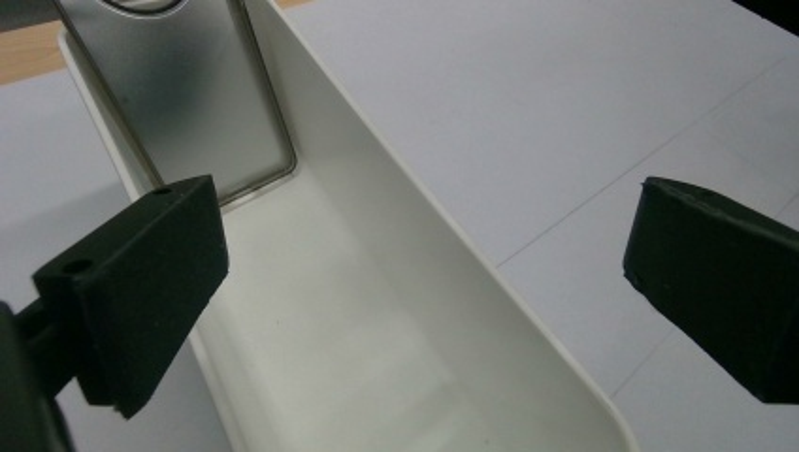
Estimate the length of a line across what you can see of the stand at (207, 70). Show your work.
True size: about 7.6 cm
Endpoints: (120, 111), (255, 48)
Size in pixels = sqrt((255 - 120)^2 + (111 - 48)^2) = 149 px
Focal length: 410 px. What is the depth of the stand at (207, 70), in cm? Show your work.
Depth = focal length * true size / size in pixels = 410 * 7.6 / 149 = 20.9 cm
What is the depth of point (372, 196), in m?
0.200
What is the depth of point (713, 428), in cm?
21.7
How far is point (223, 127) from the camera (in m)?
0.233
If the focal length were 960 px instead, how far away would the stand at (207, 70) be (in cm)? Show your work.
Depth = focal length * true size / size in pixels = 960 * 7.6 / 149 = 49.0 cm
